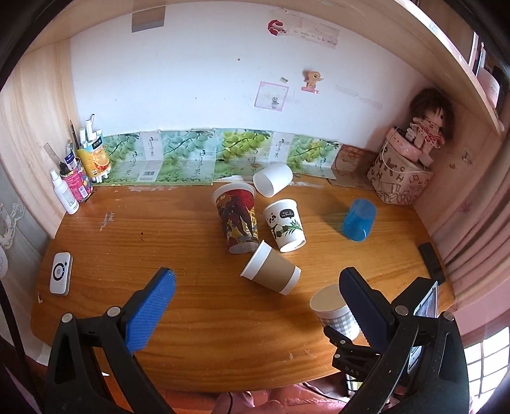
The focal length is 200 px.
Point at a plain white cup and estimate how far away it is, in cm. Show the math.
Location: (273, 178)
Edges: (267, 167), (280, 190)
Apparent size = sqrt((280 - 267)^2 + (190 - 167)^2) = 26 px
Actual size ≈ 6.2 cm
Distance = focal length * actual size / apparent size = 200 * 6.2 / 26 = 47.7 cm
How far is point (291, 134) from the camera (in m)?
0.500
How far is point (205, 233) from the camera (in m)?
0.382
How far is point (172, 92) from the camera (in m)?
0.371
